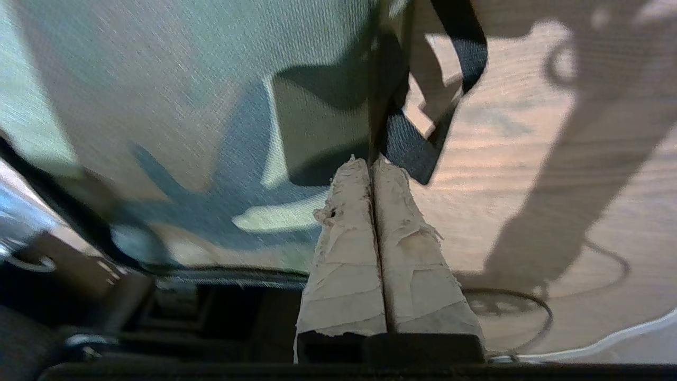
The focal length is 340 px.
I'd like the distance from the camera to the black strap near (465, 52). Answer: The estimated depth of the black strap near (465, 52) from the camera is 26.0cm.
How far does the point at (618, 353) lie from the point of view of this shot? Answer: Seen from the camera, the point at (618, 353) lies at a depth of 70.5cm.
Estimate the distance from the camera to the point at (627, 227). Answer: The point at (627, 227) is at a depth of 40.7cm.
